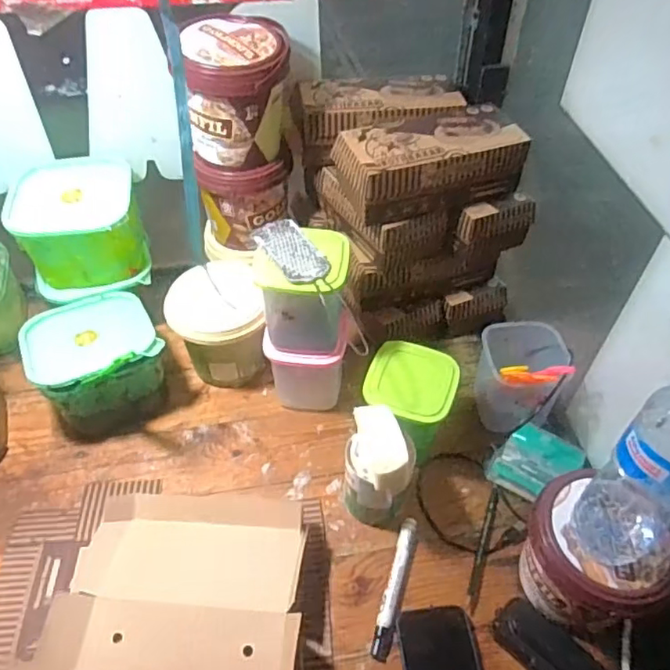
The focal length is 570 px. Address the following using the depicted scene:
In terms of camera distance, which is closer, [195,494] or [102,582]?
[102,582]

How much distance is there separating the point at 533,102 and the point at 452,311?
0.29 metres

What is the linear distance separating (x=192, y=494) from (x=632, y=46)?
66.0 cm

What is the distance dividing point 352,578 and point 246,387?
0.972 feet

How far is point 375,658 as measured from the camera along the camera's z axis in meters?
0.58

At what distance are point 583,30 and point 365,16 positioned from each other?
27.9 cm

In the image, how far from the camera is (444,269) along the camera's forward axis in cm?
78.0

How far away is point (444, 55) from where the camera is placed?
2.554 ft

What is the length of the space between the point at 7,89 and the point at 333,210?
435mm

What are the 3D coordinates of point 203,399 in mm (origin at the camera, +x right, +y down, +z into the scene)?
(-182, 89, 798)

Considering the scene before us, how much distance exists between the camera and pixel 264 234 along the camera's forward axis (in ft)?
2.10

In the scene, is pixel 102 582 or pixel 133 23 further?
pixel 133 23

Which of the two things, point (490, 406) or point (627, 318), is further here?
point (490, 406)

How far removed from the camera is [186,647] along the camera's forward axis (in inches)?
22.65

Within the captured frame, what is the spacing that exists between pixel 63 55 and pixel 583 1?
59.4 centimetres

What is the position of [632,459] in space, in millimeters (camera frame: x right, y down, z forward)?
(218, 91, 420)

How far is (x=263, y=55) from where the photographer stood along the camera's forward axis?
626mm

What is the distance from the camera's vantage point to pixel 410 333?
2.736 ft

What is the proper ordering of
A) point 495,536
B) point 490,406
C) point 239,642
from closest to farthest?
point 239,642, point 495,536, point 490,406

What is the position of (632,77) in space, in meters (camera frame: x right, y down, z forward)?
(0.273, -0.236, 0.524)

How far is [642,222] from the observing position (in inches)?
21.16

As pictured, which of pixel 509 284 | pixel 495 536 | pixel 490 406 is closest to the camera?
pixel 495 536

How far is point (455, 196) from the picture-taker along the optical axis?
0.69m
